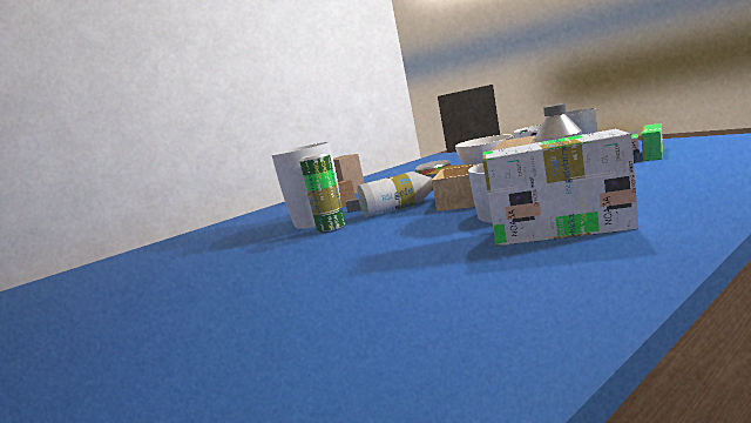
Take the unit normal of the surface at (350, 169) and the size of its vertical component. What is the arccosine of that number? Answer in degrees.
90
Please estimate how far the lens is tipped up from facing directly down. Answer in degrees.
77
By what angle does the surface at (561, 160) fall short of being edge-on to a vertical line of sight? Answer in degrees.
0
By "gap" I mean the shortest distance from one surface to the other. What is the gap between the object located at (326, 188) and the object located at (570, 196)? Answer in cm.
28.4
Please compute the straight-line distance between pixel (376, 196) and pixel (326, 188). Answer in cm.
9.1
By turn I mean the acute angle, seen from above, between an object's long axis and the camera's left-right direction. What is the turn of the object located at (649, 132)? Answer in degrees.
57
